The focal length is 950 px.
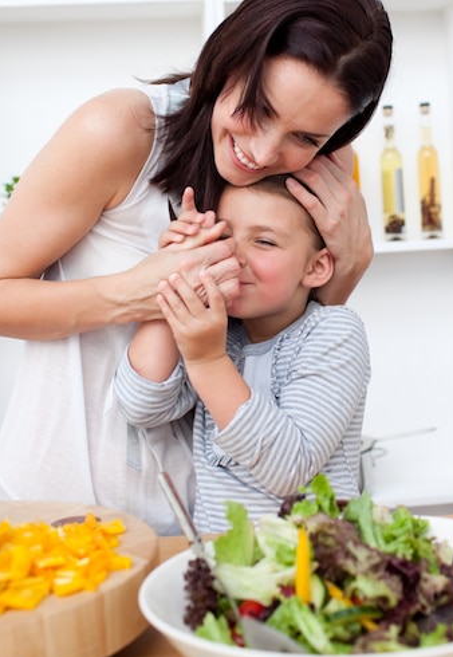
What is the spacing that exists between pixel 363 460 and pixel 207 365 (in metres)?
1.49

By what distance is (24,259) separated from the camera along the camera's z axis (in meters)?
1.42

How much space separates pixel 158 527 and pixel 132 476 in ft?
0.29

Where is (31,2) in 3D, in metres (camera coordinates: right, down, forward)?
(-0.52, -0.87, 2.54)

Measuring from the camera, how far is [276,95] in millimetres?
1247

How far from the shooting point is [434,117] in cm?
292

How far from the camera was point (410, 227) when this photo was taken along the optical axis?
289 cm

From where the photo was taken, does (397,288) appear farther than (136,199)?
Yes

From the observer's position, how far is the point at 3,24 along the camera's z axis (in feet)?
9.05

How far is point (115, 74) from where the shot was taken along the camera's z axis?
2813mm

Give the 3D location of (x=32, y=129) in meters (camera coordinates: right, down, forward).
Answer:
(-0.57, -0.59, 2.80)

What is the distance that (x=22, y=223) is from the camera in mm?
1395

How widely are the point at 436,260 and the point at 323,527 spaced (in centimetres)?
227

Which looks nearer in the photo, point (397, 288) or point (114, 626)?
point (114, 626)

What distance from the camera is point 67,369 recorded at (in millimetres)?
1454

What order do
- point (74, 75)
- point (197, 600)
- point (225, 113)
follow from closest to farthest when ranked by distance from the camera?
point (197, 600) < point (225, 113) < point (74, 75)

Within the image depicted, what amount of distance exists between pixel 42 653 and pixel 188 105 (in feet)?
2.89

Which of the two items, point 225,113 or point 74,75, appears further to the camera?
point 74,75

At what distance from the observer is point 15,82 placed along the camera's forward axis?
9.16 feet

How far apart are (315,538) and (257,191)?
0.71 meters

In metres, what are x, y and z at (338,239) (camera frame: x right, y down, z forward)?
(0.17, -0.14, 1.45)

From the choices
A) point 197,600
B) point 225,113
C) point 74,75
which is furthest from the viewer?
point 74,75

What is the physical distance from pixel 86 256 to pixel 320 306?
0.38 metres
